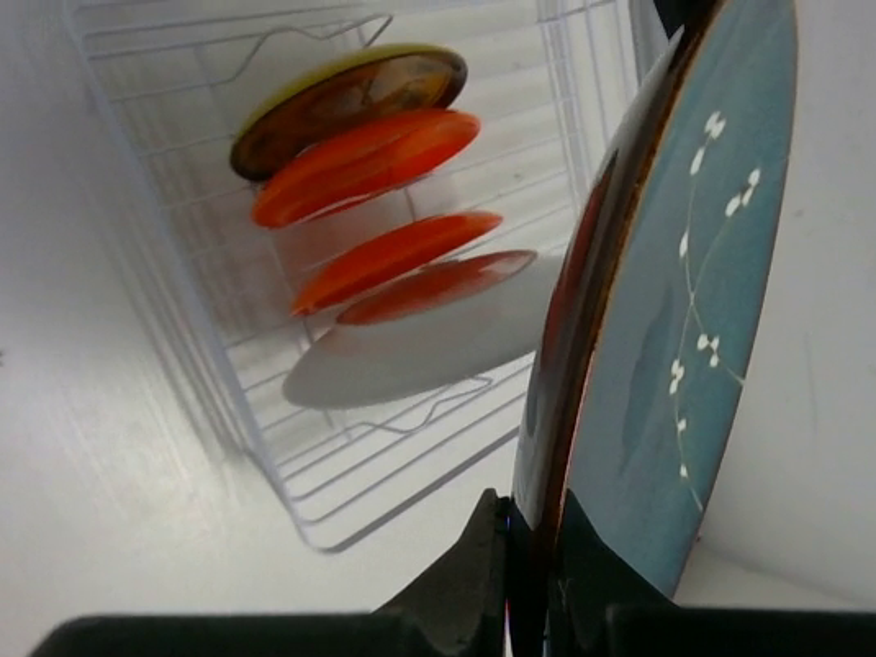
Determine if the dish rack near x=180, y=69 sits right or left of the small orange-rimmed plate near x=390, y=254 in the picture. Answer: Left
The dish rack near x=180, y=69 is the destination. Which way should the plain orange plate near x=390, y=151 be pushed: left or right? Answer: Left
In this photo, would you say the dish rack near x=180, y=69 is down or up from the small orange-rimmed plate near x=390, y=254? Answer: Up
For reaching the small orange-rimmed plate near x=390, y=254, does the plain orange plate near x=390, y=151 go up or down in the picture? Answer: Down
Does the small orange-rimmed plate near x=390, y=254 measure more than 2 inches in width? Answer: Nope
